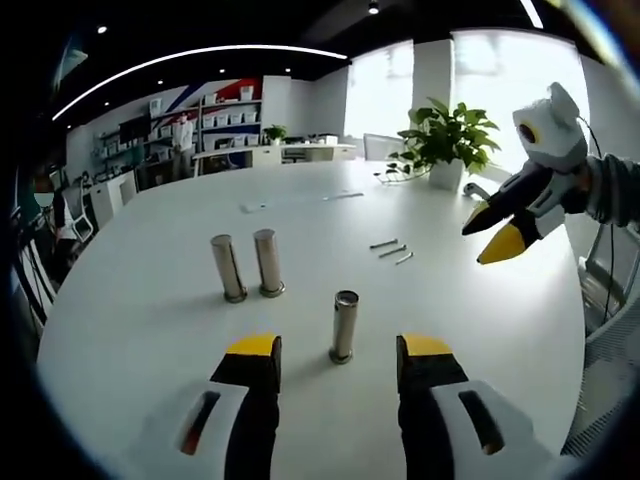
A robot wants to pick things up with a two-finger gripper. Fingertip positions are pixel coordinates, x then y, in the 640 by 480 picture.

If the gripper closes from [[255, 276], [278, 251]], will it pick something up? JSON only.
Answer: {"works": true}

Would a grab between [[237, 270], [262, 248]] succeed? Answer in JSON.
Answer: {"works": false, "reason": "slips"}

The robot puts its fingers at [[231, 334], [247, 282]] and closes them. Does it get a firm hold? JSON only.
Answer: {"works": false, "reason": "misses"}

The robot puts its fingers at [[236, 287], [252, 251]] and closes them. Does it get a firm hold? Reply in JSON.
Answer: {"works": false, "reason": "blocked"}

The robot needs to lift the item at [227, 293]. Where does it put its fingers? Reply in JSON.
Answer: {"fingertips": [[207, 274], [248, 263]]}

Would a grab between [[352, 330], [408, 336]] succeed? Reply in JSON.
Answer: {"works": false, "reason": "finger_hits_object"}

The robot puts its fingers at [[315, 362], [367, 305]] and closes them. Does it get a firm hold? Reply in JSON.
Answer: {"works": true}

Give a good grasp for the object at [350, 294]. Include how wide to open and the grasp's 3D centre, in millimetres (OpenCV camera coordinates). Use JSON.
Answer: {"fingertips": [[320, 330], [364, 330]], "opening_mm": 29, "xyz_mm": [7, 57, 131]}

